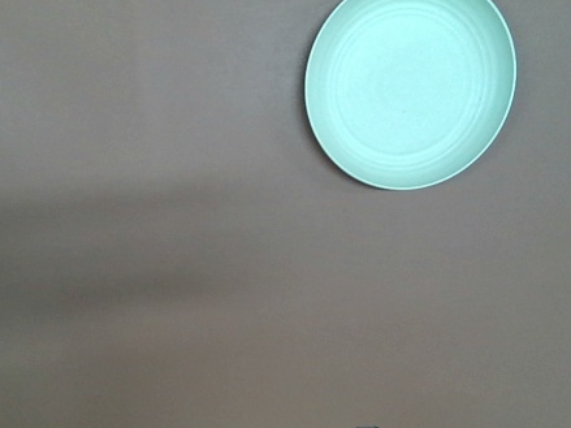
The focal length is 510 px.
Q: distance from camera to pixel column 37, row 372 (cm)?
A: 61.8 cm.
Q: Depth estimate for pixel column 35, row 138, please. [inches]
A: 22.2 in.
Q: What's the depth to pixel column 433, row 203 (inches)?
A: 23.9 in.
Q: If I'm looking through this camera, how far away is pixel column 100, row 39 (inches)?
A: 21.6 in.
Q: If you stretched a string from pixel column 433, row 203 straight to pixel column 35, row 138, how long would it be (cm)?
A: 46.8 cm.
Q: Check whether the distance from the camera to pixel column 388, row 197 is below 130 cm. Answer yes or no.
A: Yes.
